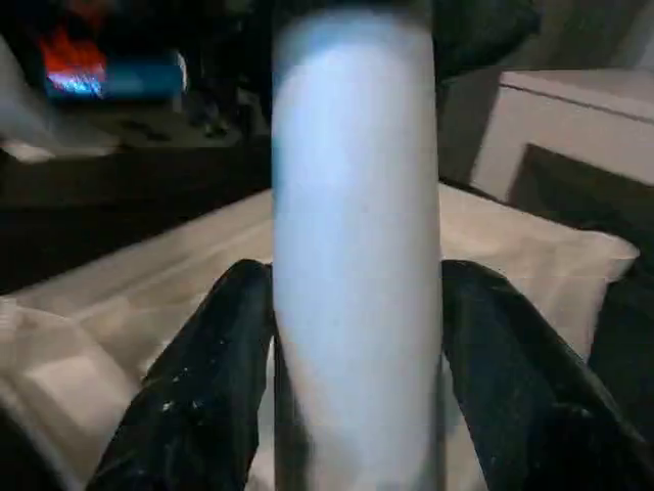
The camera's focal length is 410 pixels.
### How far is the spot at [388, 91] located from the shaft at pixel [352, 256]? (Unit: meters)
0.034

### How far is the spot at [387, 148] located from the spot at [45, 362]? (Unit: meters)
0.330

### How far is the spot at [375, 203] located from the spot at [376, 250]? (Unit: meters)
0.009

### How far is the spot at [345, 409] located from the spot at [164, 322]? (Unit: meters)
0.304

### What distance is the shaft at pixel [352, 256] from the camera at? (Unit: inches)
3.2

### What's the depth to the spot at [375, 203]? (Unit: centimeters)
8.1

